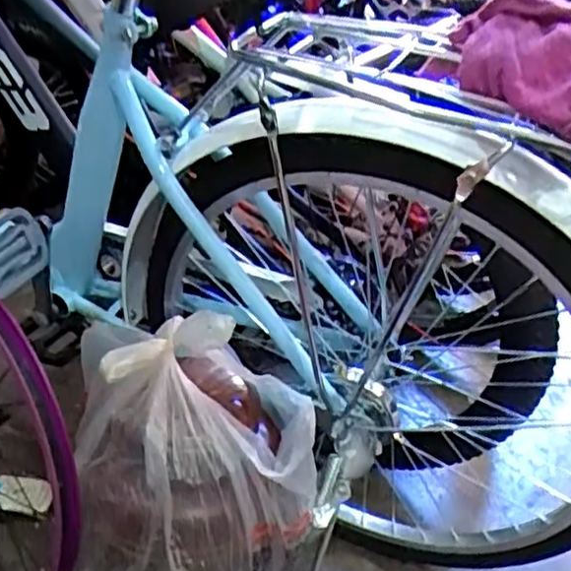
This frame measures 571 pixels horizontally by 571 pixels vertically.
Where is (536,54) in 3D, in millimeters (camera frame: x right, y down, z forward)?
(180, -165, 527)

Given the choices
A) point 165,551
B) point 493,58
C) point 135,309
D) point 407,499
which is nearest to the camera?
point 493,58

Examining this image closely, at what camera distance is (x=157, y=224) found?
2.576 ft

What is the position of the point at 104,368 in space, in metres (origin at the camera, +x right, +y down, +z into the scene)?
(-0.160, 0.074, 0.616)

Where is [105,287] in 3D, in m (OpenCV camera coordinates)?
(-0.240, 0.004, 0.935)

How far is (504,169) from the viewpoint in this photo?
1.850 ft

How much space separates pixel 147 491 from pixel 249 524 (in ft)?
0.362

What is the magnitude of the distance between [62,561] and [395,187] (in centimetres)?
49.6

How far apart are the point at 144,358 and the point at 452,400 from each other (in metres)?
0.361

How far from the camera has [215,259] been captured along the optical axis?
805 millimetres

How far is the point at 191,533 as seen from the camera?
64.1cm

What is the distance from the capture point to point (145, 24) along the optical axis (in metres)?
0.679

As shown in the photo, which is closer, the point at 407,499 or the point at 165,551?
the point at 165,551

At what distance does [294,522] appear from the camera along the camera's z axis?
69.3 centimetres

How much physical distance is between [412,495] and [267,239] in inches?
16.95

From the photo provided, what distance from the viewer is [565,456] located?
1.084 metres

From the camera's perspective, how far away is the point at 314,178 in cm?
66.3

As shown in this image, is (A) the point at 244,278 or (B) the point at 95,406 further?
(A) the point at 244,278

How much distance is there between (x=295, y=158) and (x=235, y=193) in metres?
0.095

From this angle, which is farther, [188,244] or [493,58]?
[188,244]

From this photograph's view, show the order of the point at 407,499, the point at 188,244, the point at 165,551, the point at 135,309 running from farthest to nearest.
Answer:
1. the point at 407,499
2. the point at 135,309
3. the point at 188,244
4. the point at 165,551

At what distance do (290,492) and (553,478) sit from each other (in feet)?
1.938

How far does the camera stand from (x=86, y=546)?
674 mm
